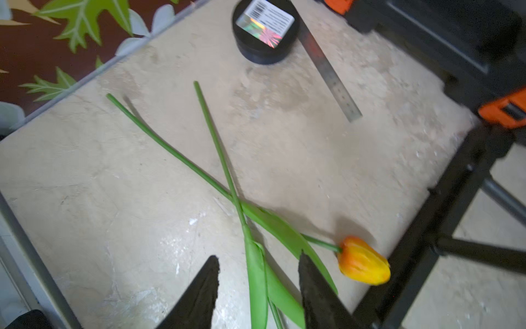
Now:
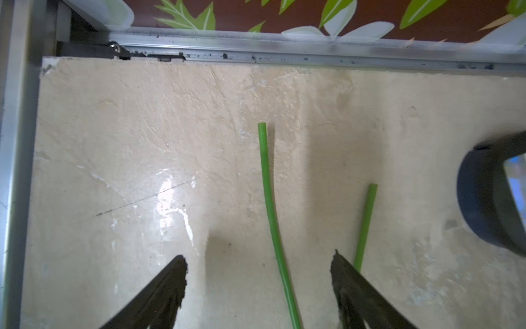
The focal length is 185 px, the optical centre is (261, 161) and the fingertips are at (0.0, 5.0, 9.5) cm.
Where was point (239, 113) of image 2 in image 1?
[103, 103]
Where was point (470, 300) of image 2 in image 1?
[282, 95]
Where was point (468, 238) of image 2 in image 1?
[262, 69]
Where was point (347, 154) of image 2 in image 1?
[173, 79]
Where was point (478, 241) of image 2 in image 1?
[268, 67]
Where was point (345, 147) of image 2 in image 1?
[170, 77]
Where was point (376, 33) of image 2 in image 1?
[168, 15]
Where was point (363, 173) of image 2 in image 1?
[188, 82]
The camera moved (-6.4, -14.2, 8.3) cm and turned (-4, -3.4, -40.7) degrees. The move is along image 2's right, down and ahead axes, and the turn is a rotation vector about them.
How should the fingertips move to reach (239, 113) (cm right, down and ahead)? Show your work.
Match in image 1: (103, 103)
Lens distortion: small
With the camera's turn undone = (103, 103) rotated by (4, 3.4, 40.7) degrees = (193, 5)
Disparity in y = 5 - 113 = -108 px
Pixels from centre = 5 - 161 = -156 px
Depth = (focal length * move down - pixels from centre * move ahead) / disparity = (185 * (-14.2) - (-156) * 8.3) / (-108) = (-2627 - (-1294.8)) / (-108) = -1332.2 / (-108) = 12.3 cm
Right of the camera ~ -1.5 cm
Down from the camera ~ -3.0 cm
From the fingertips = (right, down, depth) - fingertips = (-1.5, -3.0, 12.3) - (0.0, 5.0, 9.5) = (-1.5, -8.0, 2.8) cm
Between the fingers? no
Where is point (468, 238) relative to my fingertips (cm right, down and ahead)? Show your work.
Match in image 1: (262, 69)
Lens distortion: small, but non-square pixels can throw off triangulation
Depth by eye ~ 13.6 cm
Right of the camera ~ 15.3 cm
Down from the camera ~ 5.3 cm
From the fingertips = (right, down, depth) - fingertips = (15.3, 5.3, 13.6) - (0.0, 5.0, 9.5) = (15.3, 0.3, 4.1) cm
Between the fingers? no
